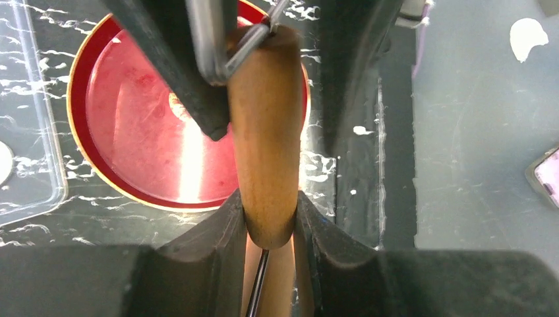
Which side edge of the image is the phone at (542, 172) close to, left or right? right
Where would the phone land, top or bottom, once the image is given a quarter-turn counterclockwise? top
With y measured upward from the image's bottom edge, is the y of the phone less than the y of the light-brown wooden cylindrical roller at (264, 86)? yes
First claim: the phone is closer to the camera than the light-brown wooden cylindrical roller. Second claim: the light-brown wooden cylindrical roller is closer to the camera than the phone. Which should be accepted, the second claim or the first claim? the second claim
